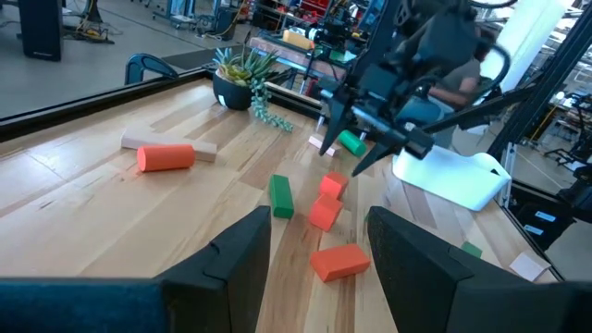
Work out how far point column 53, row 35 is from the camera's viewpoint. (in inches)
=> 107.8 inches
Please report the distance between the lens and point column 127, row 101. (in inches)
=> 19.7 inches
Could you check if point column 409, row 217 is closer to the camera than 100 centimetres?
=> yes
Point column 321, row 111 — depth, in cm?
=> 74.6 centimetres
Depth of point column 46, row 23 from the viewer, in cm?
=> 266.9 centimetres
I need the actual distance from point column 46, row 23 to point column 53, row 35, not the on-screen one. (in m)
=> 0.103 metres
